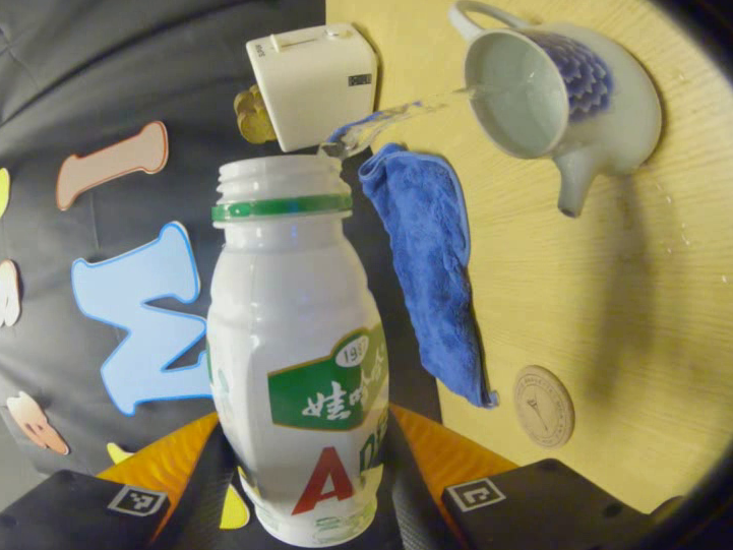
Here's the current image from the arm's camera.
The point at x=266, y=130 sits 42cm from the camera.
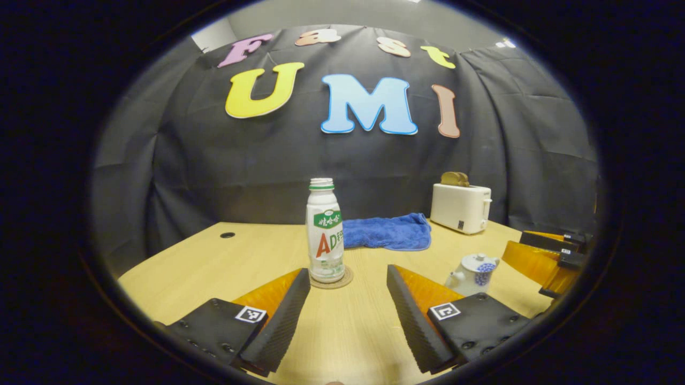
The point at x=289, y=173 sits 54cm from the camera.
